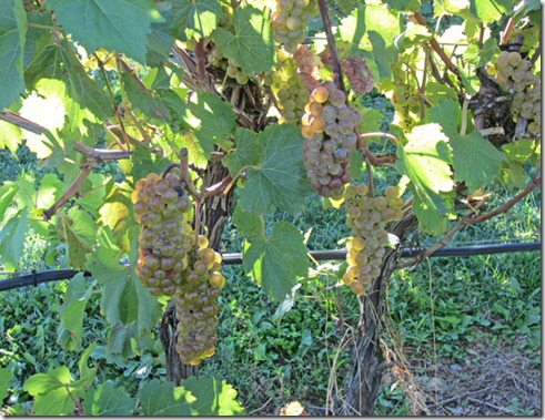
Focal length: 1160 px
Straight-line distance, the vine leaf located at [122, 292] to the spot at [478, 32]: 48.5 centimetres.
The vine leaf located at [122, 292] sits 119.3 centimetres from the camera.
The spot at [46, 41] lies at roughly 104.1 centimetres from the camera.
